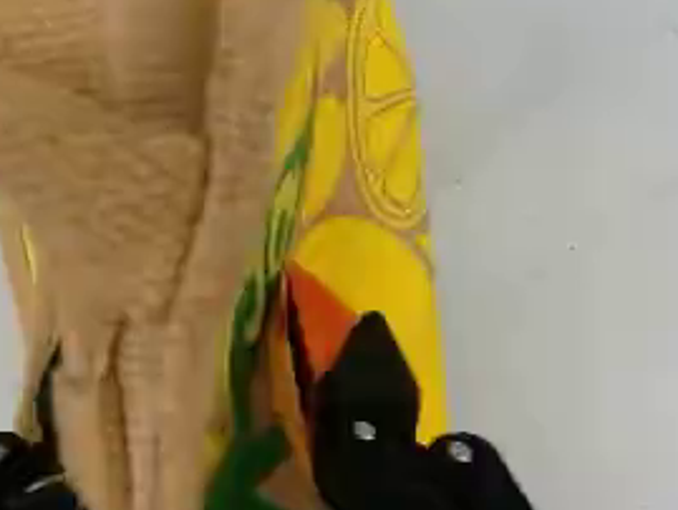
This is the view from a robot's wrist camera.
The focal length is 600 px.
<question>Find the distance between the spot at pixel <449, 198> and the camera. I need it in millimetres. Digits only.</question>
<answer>364</answer>
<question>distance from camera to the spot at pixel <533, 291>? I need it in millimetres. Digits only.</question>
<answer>378</answer>
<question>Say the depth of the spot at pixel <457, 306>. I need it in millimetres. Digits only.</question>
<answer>373</answer>
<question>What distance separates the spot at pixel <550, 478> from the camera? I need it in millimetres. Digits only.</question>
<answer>395</answer>
